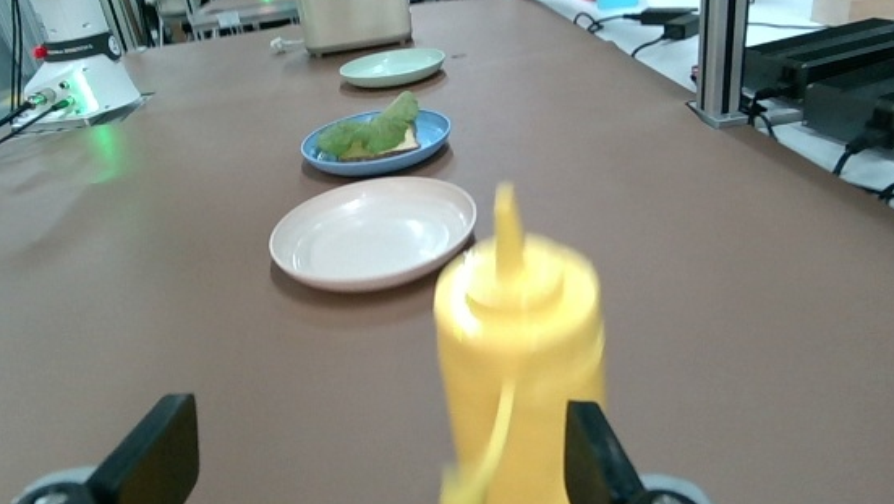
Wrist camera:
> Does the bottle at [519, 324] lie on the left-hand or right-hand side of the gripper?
right
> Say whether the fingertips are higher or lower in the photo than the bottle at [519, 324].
lower
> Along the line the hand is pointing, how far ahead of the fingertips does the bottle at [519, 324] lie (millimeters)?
about 47 mm
